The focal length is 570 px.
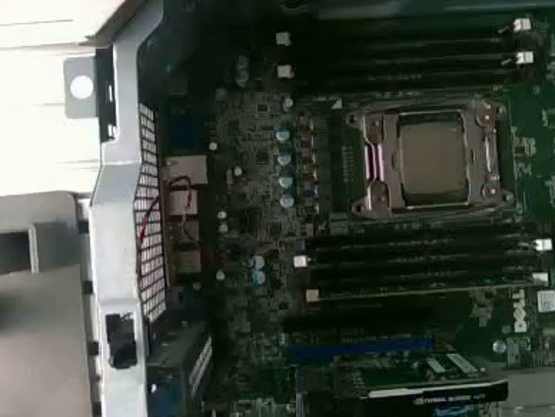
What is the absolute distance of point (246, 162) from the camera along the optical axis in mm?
356

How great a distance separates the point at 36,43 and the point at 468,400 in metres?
0.342

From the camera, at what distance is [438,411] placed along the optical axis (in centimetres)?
34.4

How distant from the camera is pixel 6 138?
0.376m

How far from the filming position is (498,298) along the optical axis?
35.7 cm

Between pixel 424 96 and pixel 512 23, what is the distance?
0.071 metres

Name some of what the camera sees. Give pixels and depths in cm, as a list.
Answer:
- processor socket (428, 156): 34.8 cm

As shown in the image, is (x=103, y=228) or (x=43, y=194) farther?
(x=43, y=194)

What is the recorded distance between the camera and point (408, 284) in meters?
0.355

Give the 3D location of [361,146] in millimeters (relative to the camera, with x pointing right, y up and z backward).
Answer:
(53, 39, -355)

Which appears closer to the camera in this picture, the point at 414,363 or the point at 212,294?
the point at 414,363

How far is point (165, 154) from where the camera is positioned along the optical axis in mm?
337

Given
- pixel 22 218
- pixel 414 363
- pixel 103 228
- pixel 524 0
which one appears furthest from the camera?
pixel 22 218

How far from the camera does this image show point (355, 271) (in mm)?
354

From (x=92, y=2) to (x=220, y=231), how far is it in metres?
0.168

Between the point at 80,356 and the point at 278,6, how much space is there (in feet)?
0.827

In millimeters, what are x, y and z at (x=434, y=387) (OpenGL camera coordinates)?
(79, -90, -288)

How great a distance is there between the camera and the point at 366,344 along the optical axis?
35.3 centimetres
